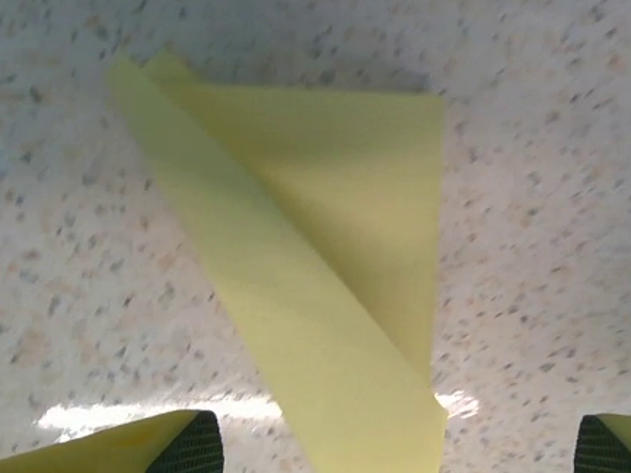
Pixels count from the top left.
Q1. Looking at the wrist camera feed, what's the up/down separation between the yellow paper at <300, 191> and the gripper's pointing line? I need it in centimeters.
A1. 1.2 centimeters up

Q2. Left or right: which way must the jaws travel to line up with the yellow paper at <300, 191>?
a. left
b. right
A2. a

Q3. What's the depth of the yellow paper at <300, 191> in this frame?
a. 8.0 centimeters
b. 15.4 centimeters
A3. b

